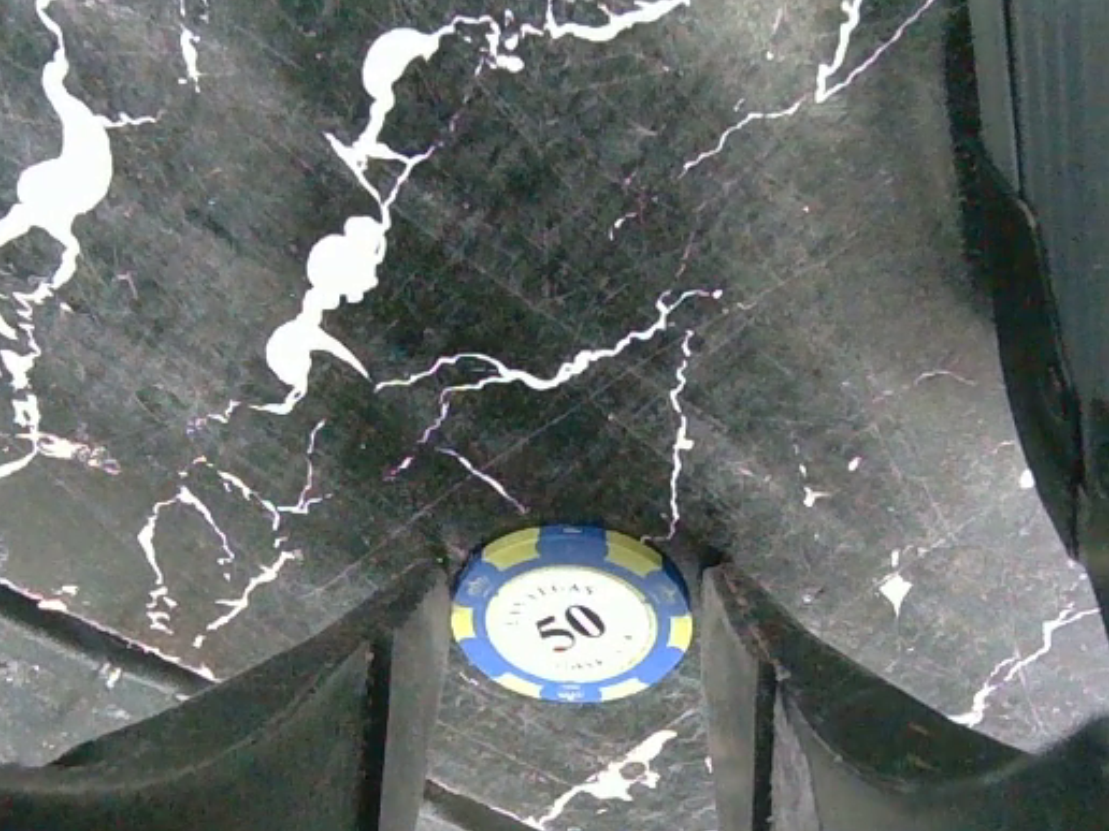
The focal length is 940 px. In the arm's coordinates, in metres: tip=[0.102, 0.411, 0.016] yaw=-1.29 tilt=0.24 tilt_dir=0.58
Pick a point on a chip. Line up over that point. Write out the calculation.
Chip: at (572, 602)
Going straight down, the gripper lands at: (567, 583)
Error right in the picture ≈ 0.000 m
Error up in the picture ≈ -0.002 m
Picture right, in the arm's axes = (cos(yaw), sin(yaw)) = (cos(-1.29), sin(-1.29)) = (0.277, -0.961)
Picture up, in the arm's axes = (-sin(yaw), cos(yaw)) = (0.961, 0.277)
Move = error right · picture right + error up · picture up = 0.000 · (0.277, -0.961) + (-0.002) · (0.961, 0.277) = (-0.002, -0.001) m
Goal = tip + move = (0.102, 0.411) + (-0.002, -0.001) = (0.100, 0.410) m
Length of the move = √((-0.002)² + (-0.001)²) = 0.002 m
Already lined up (within 0.02 m)? 0.002 < 0.02, so yes
